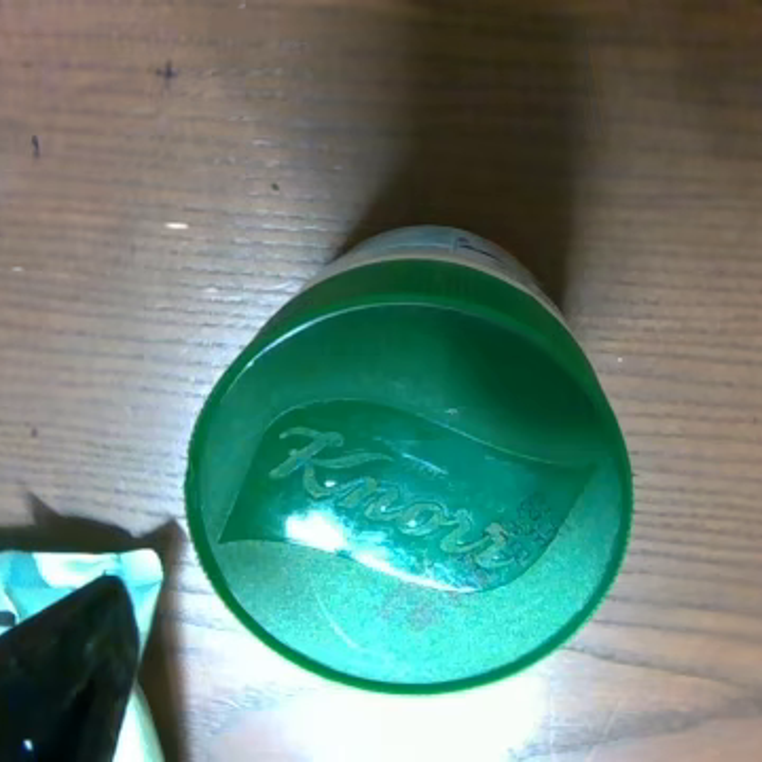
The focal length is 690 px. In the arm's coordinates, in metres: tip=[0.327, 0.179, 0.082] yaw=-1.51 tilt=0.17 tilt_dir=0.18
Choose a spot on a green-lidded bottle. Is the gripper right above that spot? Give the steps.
Green-lidded bottle: pixel (409, 479)
Going straight down, the gripper lands at: (442, 605)
Gap right in the picture: about -0.005 m
Gap up in the picture: about 0.020 m
Picture right, in the arm's axes = (cos(yaw), sin(yaw)) = (cos(-1.51), sin(-1.51)) = (0.061, -0.998)
Picture up, in the arm's axes = (-sin(yaw), cos(yaw)) = (0.998, 0.061)
Move = gap right * picture right + gap up * picture up = -0.005 * (0.061, -0.998) + 0.020 * (0.998, 0.061) = (0.020, 0.006) m
New position = tip + move = (0.327, 0.179) + (0.020, 0.006) = (0.347, 0.185) m
Distance to move = sqrt(0.020^2 + 0.006^2) = 0.021 m
Lined up (within 0.02 m)? 0.021 >= 0.02, so no
